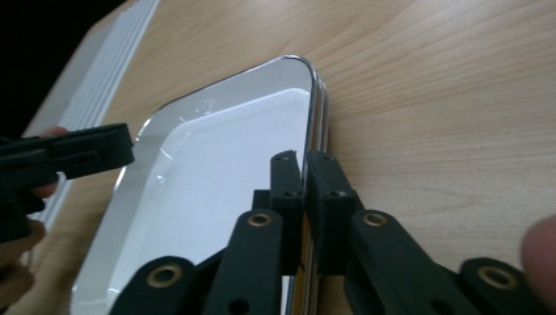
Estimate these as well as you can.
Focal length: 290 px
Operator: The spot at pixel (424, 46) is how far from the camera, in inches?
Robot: Roughly 6 in.
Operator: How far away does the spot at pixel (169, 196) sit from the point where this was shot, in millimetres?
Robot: Roughly 193 mm.
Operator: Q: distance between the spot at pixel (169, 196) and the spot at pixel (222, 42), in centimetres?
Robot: Roughly 16 cm.
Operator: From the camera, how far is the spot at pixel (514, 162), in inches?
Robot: Roughly 4 in.
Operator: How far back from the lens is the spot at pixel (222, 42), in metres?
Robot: Roughly 0.27 m.
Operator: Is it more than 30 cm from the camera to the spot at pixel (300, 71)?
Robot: No.
